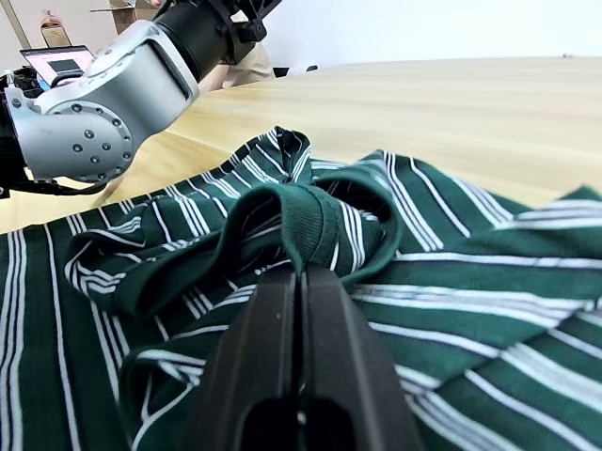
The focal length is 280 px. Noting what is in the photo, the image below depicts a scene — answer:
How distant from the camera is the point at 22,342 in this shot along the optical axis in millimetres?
138

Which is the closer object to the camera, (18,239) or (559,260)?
(559,260)

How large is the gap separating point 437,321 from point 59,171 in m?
0.260

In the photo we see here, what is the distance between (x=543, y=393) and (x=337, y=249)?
0.274 feet

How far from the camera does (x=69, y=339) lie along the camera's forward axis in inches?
5.40

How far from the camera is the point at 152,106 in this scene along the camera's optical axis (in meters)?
0.221

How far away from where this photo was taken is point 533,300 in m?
0.109

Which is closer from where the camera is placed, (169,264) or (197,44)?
(169,264)

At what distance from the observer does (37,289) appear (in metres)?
0.168

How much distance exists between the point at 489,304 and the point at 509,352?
1.8cm

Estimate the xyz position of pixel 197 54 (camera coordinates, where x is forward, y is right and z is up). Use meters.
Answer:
(0.233, -0.085, 0.156)

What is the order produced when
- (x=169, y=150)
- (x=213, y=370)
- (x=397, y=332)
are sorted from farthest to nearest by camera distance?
(x=169, y=150) > (x=397, y=332) > (x=213, y=370)

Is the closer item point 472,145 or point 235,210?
point 235,210

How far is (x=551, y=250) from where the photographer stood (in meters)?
0.126

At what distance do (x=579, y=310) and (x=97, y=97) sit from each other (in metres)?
0.300

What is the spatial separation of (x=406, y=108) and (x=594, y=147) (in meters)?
0.222

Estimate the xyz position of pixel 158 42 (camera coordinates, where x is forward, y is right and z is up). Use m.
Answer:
(0.210, -0.105, 0.149)

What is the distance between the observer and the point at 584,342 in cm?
10.0

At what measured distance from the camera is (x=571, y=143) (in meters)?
0.234

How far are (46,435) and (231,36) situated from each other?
0.947 ft

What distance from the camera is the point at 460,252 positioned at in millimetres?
132

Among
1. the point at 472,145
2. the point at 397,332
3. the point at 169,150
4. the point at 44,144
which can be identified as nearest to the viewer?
the point at 397,332

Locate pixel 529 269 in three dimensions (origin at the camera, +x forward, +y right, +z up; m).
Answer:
(0.121, 0.097, -0.010)
